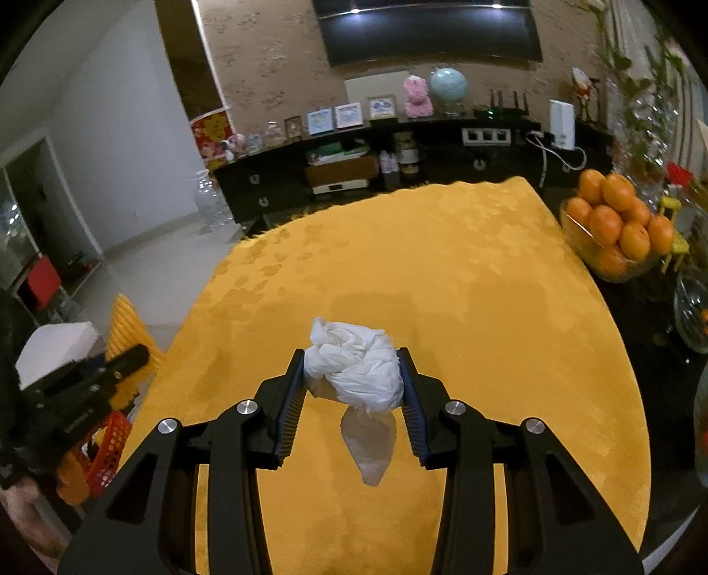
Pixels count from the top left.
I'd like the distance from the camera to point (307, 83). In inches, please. 50.1 in
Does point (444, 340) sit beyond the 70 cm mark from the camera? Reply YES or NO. NO
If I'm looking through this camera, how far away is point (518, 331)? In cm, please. 24.5 cm
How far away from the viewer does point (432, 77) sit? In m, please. 0.967 m
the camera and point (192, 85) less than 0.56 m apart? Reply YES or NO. NO
